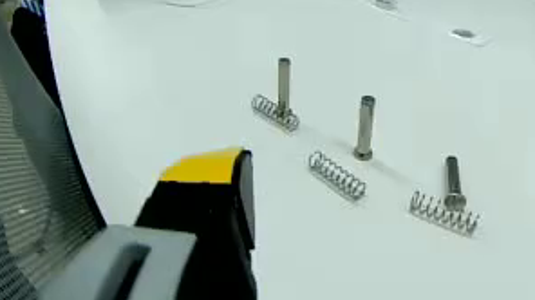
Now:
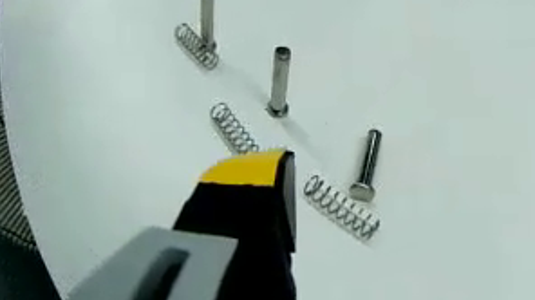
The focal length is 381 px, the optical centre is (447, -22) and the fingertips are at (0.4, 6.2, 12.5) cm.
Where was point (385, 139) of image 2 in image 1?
[460, 163]
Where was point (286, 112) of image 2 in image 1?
[371, 155]
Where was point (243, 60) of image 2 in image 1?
[320, 120]
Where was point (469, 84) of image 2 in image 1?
[516, 115]
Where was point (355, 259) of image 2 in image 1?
[464, 252]
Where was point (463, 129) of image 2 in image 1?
[522, 148]
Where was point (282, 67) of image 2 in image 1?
[368, 114]
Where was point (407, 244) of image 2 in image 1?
[503, 235]
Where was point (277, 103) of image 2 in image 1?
[363, 148]
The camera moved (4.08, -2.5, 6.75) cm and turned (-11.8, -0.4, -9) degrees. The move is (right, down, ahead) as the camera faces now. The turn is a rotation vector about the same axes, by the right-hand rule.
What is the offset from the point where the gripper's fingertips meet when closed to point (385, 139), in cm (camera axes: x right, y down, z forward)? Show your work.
In image 1: (460, 163)
Lens distortion: too large to triangulate
Depth by eye: about 27.1 cm
Right of the camera: about -4.8 cm
Down from the camera: about 12.3 cm
Offset = (right, down, depth) - fingertips = (-4.8, 12.3, 27.1) - (0.4, 6.2, 12.5) = (-5.2, 6.1, 14.6) cm
Would closing now pinch that exact spot? no
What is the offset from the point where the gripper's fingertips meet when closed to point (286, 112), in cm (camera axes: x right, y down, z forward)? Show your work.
In image 1: (371, 155)
Lens distortion: too large to triangulate
Depth by eye: about 25.5 cm
Right of the camera: about -12.0 cm
Down from the camera: about 10.1 cm
Offset = (right, down, depth) - fingertips = (-12.0, 10.1, 25.5) - (0.4, 6.2, 12.5) = (-12.4, 3.9, 13.0) cm
Would closing now pinch that exact spot? no
